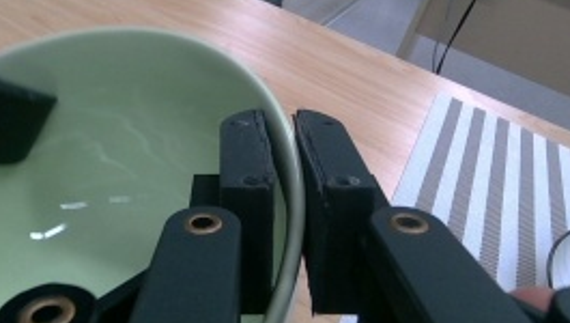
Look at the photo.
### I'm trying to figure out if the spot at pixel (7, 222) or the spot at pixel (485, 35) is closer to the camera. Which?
spot at pixel (7, 222)

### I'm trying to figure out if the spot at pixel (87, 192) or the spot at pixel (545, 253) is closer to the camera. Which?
spot at pixel (87, 192)

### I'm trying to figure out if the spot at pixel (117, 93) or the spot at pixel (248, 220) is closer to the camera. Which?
spot at pixel (248, 220)

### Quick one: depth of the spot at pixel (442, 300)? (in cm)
5.8

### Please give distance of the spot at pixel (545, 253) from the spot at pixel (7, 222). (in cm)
31.8

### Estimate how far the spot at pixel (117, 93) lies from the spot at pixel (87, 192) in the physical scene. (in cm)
3.7

